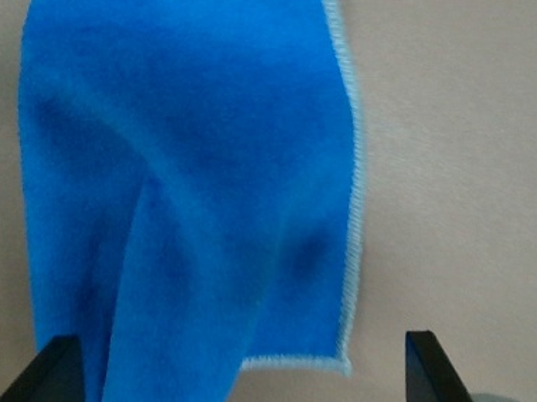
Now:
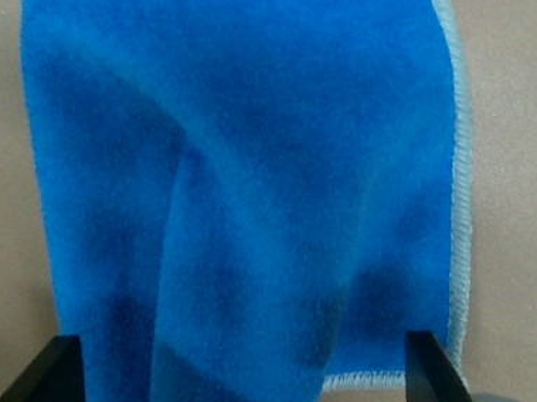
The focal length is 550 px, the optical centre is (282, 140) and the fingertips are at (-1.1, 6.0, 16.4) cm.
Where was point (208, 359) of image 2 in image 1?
[157, 339]
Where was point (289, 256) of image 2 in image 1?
[224, 264]
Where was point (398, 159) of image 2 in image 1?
[309, 195]
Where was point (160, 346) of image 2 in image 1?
[118, 329]
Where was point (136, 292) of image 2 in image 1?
[98, 287]
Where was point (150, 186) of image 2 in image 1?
[116, 203]
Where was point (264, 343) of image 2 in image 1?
[201, 328]
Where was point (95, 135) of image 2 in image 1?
[75, 161]
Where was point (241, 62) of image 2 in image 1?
[197, 117]
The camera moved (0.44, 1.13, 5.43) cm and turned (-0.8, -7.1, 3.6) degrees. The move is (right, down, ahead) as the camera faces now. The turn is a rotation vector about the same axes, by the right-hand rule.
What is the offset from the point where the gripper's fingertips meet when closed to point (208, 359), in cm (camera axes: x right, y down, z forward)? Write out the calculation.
Same point in image 1: (157, 339)
Lens distortion: small
With the camera's turn undone = (157, 339) rotated by (0.8, 7.1, -3.6) degrees = (240, 332)
Shift in x = 240 - 208 = 32 px
Pixels from centre = 240 - 282 = -42 px
Depth = (focal length · move right - pixels from centre · move ahead) / shift = (550 · 0.44 - (-42) · 5.43) / 32 = (242 - (-228.06)) / 32 = 470.06 / 32 = 14.7 cm
Right of the camera = (x - centre x) · depth / focal length = (208 - 282) · 14.7 / 550 = -2.0 cm
Down from the camera = (y - centre y) · depth / focal length = (359 - 140) · 14.7 / 550 = 5.9 cm
From the fingertips = (right, down, depth) - fingertips = (-2.0, 5.9, 14.7) - (-1.1, 6.0, 16.4) = (-0.9, -0.1, -1.7) cm
Between the fingers? yes
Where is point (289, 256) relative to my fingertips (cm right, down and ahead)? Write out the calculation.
Same point in image 1: (224, 264)
Lens distortion: small, but there's too little parallax to triangulate reliably
Depth ≈ 14.5 cm
Right of the camera = (x - centre x) · depth / focal length = (289 - 282) · 14.5 / 550 = 0.2 cm
Down from the camera = (y - centre y) · depth / focal length = (256 - 140) · 14.5 / 550 = 3.1 cm
From the fingertips = (right, down, depth) - fingertips = (0.2, 3.1, 14.5) - (-1.1, 6.0, 16.4) = (1.3, -2.9, -1.9) cm
Between the fingers? no
